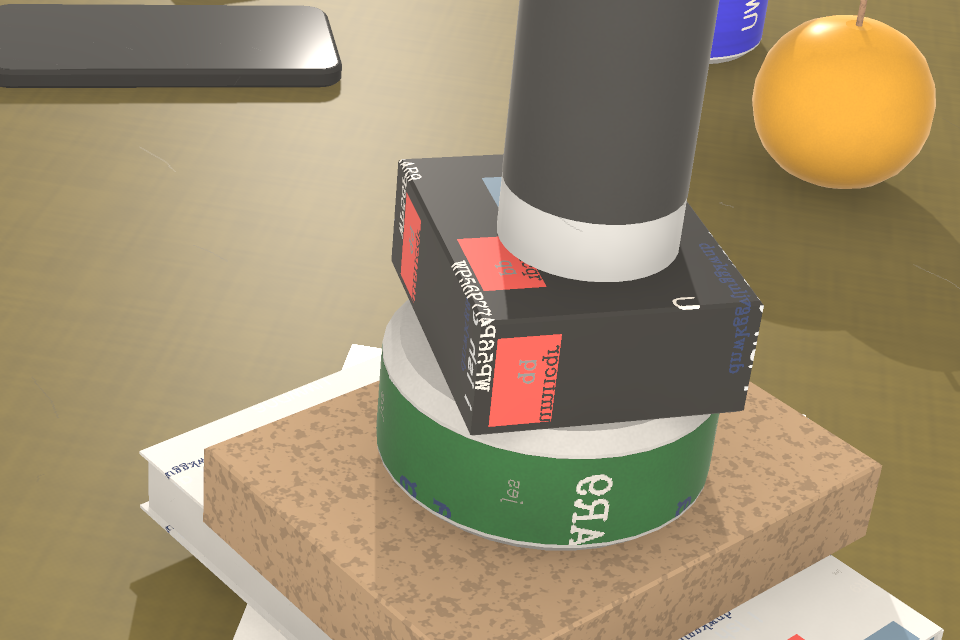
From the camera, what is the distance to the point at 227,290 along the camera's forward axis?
0.647 m

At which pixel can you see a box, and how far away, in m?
(560,327), 0.422 m

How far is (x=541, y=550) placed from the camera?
17.94 inches

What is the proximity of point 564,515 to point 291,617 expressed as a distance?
8.4cm

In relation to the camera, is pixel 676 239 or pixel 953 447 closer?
pixel 676 239

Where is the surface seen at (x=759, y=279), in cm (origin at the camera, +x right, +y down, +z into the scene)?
(10.0, -1.5, 68.4)

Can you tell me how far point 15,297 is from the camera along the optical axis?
632 millimetres

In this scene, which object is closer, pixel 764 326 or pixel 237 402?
pixel 237 402

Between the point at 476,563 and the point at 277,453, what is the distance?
2.49 inches

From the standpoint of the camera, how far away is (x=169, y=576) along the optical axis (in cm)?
51.9

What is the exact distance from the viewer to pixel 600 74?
408 mm

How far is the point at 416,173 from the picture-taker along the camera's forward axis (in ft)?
1.552

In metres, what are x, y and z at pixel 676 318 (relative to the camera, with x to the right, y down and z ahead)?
(0.044, 0.000, 0.430)

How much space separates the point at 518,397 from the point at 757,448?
0.096 meters

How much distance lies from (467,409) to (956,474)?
0.221m

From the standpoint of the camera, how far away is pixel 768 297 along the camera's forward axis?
2.212 ft

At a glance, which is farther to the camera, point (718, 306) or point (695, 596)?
point (695, 596)

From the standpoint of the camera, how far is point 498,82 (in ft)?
2.653
